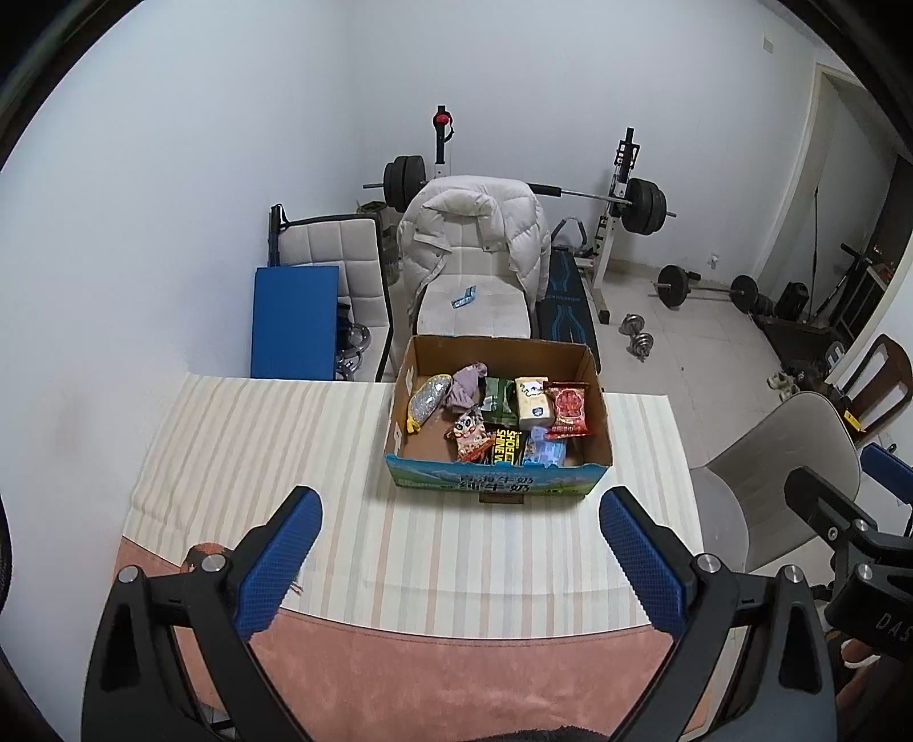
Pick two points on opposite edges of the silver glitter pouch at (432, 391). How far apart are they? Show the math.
Actual span ≈ 11.5 cm
Edges: (406, 423), (448, 374)
Span in the image = √((448 − 406)² + (423 − 374)²) = 65 px
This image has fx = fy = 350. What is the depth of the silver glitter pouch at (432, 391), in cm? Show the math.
Distance = focal length × actual span / span in the image = 350 × 11.5 / 65 = 61.9 cm
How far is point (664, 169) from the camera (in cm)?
152.8
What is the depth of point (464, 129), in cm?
152.0
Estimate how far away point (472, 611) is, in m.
0.417
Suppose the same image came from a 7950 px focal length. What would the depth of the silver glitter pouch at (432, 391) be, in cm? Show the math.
Distance = focal length × actual span / span in the image = 7950 × 11.5 / 65 = 1406.5 cm
